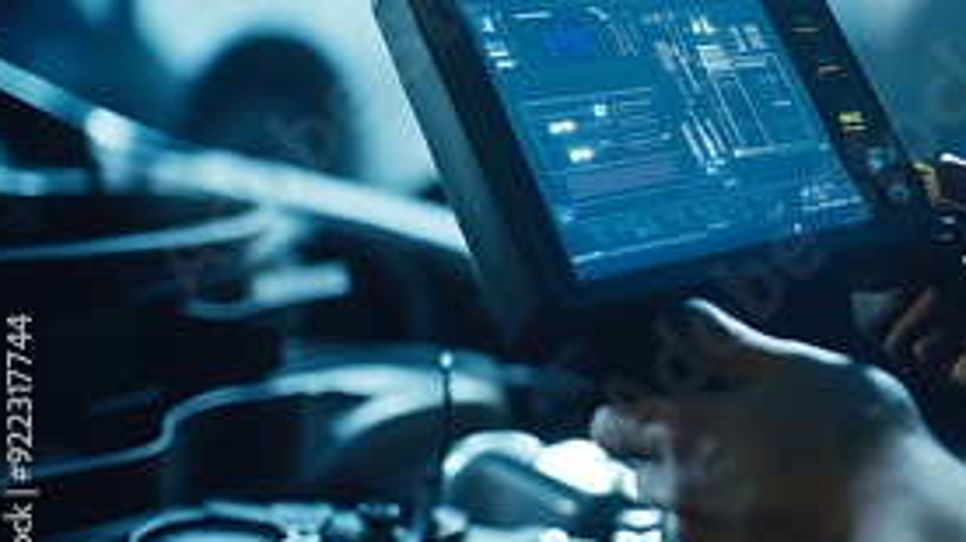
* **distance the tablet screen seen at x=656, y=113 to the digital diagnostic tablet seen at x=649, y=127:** 1.1 cm
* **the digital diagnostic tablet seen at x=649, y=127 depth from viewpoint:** 109.7 cm
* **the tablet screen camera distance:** 110.5 cm
